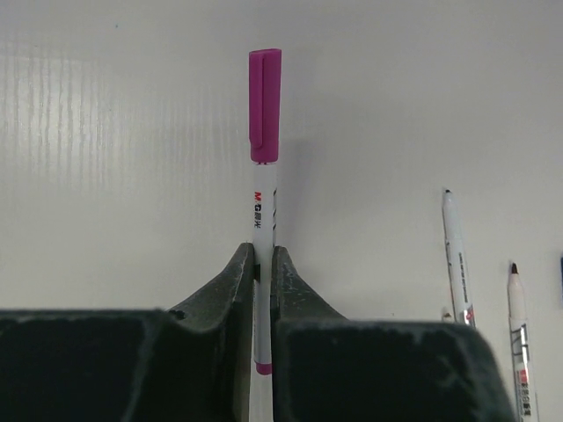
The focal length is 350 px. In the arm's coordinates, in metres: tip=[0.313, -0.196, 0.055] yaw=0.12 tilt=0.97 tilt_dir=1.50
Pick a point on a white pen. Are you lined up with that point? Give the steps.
White pen: pixel (522, 400)
Going straight down, the gripper lands at: (264, 253)
Error right in the image: about -0.010 m, after correcting for the viewing angle (in raw pixels, the point is right of the landing spot)
Error up in the image: about -0.006 m
Image right, in the arm's axes = (cos(yaw), sin(yaw)) = (cos(0.12), sin(0.12)) = (0.993, 0.120)
Image up, in the arm's axes = (-sin(yaw), cos(yaw)) = (-0.120, 0.993)
Move = error right * image right + error up * image up = -0.010 * (0.993, 0.120) + (-0.006) * (-0.120, 0.993) = (-0.009, -0.007) m
Goal = tip + move = (0.313, -0.196) + (-0.009, -0.007) = (0.304, -0.203) m
Distance to move = sqrt((-0.009)^2 + (-0.007)^2) = 0.011 m
Lined up (within 0.02 m)? 0.011 < 0.02, so yes
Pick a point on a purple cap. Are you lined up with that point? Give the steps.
Purple cap: pixel (265, 61)
Going straight down, the gripper lands at: (264, 253)
Error right in the image: about -0.015 m
Error up in the image: about 0.068 m
Image right, in the arm's axes = (cos(yaw), sin(yaw)) = (cos(0.12), sin(0.12)) = (0.993, 0.120)
Image up, in the arm's axes = (-sin(yaw), cos(yaw)) = (-0.120, 0.993)
Move = error right * image right + error up * image up = -0.015 * (0.993, 0.120) + 0.068 * (-0.120, 0.993) = (-0.023, 0.066) m
Goal = tip + move = (0.313, -0.196) + (-0.023, 0.066) = (0.290, -0.130) m
Distance to move = sqrt((-0.023)^2 + 0.066^2) = 0.070 m
Lined up (within 0.02 m)? 0.070 >= 0.02, so no
